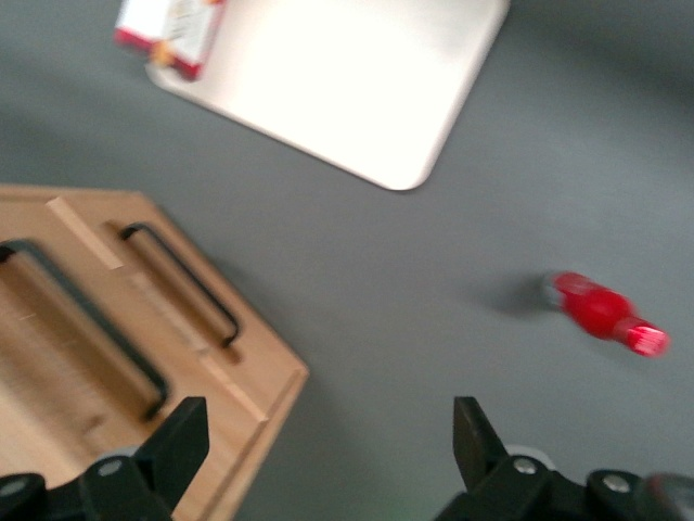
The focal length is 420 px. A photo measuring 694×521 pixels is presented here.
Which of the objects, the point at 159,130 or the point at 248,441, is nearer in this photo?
the point at 248,441

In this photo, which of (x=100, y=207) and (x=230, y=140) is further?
(x=230, y=140)

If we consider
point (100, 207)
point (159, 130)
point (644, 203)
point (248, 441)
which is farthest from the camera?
point (159, 130)

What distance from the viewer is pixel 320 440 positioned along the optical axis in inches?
24.03

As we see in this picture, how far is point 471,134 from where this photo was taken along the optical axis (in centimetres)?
52.0

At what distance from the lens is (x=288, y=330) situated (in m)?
0.588

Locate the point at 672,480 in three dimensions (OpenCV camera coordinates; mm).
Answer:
(68, 47, 88)

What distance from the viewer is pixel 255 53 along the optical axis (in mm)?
528

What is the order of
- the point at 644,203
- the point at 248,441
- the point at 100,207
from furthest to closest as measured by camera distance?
1. the point at 644,203
2. the point at 100,207
3. the point at 248,441

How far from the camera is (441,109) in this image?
1.700 ft

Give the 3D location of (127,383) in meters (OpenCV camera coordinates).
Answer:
(-0.174, 0.095, 0.321)

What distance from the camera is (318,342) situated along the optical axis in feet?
1.926

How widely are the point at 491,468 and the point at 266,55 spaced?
54.6 cm

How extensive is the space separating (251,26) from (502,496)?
579 millimetres

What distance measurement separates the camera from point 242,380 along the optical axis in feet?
1.474

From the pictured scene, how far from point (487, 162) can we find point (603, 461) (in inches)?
17.38

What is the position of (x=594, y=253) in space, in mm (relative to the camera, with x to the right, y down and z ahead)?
(309, -10, 528)

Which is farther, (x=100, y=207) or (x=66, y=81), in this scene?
(x=66, y=81)

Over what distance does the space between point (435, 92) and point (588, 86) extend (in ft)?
0.595

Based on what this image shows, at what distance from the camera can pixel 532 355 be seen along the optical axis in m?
0.557

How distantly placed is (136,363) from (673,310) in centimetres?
61.7

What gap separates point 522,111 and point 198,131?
0.415 metres

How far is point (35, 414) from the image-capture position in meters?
0.256
